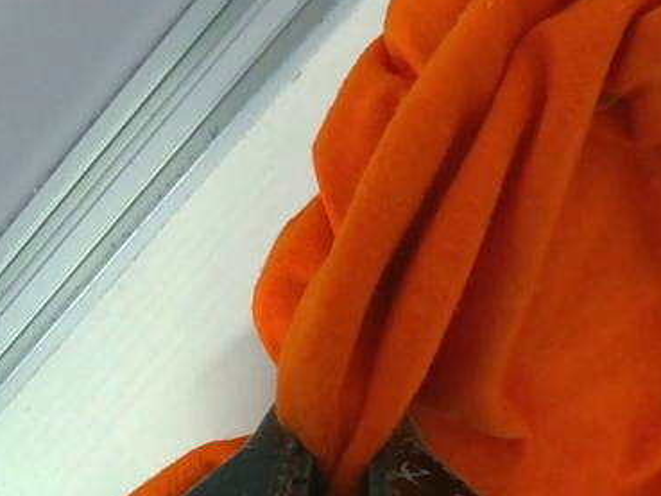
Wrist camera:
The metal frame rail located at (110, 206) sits 25.1cm from the camera.
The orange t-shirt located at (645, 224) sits 14.3cm from the camera.
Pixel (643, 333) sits 14.7cm from the camera.
